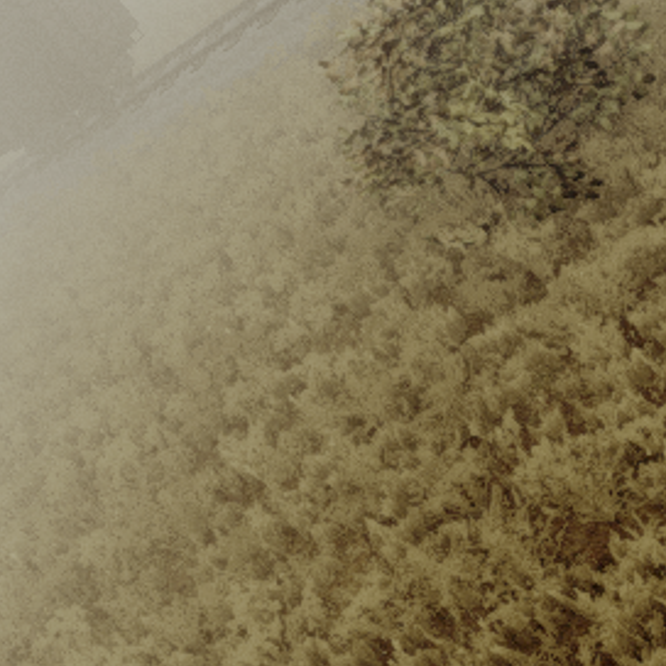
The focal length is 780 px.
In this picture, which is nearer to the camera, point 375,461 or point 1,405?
point 375,461

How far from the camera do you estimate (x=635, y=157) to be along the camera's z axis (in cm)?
814

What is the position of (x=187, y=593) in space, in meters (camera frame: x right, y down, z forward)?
(-1.50, 2.64, 7.75)

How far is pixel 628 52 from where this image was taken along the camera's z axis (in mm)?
8025

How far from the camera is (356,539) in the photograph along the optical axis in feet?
23.5

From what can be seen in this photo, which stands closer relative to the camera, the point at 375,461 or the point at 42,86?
the point at 375,461

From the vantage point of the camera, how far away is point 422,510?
6753 millimetres

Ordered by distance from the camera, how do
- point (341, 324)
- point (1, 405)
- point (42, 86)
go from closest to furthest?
point (341, 324) < point (1, 405) < point (42, 86)

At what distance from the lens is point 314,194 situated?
1144 cm

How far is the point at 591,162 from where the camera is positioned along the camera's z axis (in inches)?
329

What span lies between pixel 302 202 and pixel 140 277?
147 inches

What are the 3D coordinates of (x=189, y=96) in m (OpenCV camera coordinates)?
(-3.40, -5.48, 17.92)

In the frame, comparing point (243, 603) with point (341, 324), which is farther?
point (341, 324)

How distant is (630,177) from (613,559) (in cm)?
393

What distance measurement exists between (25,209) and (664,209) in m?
17.0

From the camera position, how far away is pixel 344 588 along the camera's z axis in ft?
22.5

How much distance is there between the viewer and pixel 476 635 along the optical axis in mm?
5976

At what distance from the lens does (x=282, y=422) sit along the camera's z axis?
28.9ft

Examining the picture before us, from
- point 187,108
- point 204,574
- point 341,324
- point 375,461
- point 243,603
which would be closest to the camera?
point 243,603

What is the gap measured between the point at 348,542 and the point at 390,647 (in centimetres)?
113

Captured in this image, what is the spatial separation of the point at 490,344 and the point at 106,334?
273 inches

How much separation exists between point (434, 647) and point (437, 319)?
3106 millimetres

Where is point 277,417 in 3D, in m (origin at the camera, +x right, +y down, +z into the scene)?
(-0.66, 0.94, 8.73)
